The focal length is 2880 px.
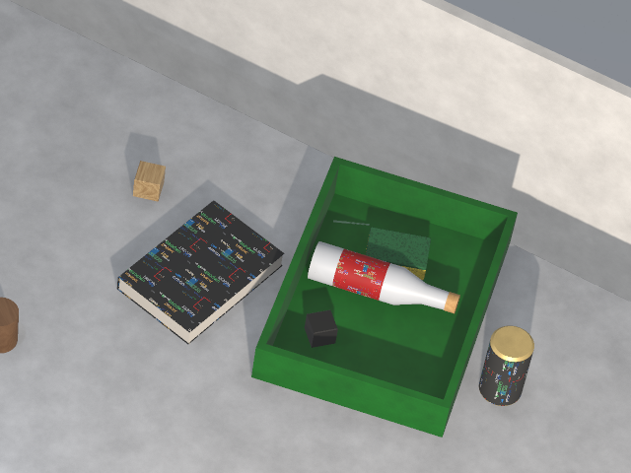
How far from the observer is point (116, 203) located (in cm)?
450.5

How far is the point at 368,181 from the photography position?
4515 mm

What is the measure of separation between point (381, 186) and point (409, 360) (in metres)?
0.30

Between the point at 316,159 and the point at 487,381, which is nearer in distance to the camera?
the point at 487,381

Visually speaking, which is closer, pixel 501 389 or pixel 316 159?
pixel 501 389

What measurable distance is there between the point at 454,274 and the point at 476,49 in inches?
14.28

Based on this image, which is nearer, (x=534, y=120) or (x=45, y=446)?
(x=45, y=446)

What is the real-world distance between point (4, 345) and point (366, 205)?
63.9cm

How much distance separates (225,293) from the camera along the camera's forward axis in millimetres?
4378

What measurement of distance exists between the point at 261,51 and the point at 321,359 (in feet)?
2.24

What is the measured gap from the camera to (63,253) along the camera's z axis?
443.2 cm

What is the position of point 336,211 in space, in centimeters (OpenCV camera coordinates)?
(3.3, -4.0, 453.8)

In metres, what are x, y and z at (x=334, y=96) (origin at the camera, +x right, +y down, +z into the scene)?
(0.032, -0.234, 4.800)

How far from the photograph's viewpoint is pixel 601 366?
14.457 ft

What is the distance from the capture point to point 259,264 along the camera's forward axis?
4420 millimetres

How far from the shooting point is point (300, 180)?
180.06 inches

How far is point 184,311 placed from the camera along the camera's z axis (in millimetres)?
4348
